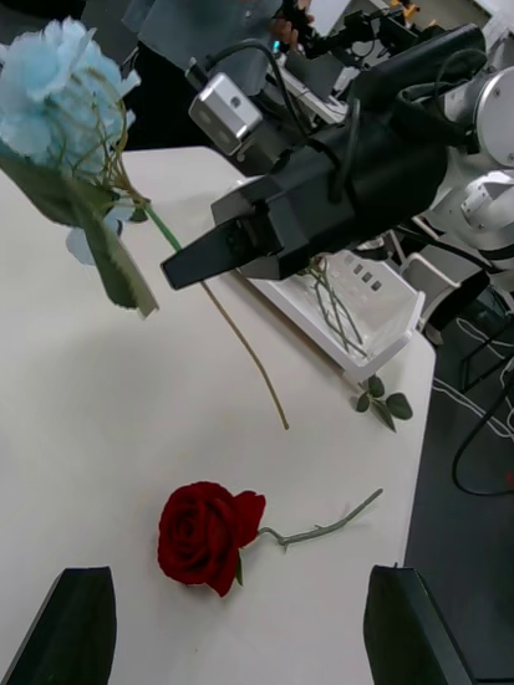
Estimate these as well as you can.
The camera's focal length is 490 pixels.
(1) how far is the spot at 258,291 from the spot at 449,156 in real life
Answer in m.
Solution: Around 0.494 m.
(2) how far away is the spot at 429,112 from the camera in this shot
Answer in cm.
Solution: Around 32.8 cm.
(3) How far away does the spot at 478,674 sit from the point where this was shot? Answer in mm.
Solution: Around 1644 mm.
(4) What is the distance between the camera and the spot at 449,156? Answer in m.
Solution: Around 0.345 m.
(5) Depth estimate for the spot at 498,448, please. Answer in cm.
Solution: Around 291.2 cm.
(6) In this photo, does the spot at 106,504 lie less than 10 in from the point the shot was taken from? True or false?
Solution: False.
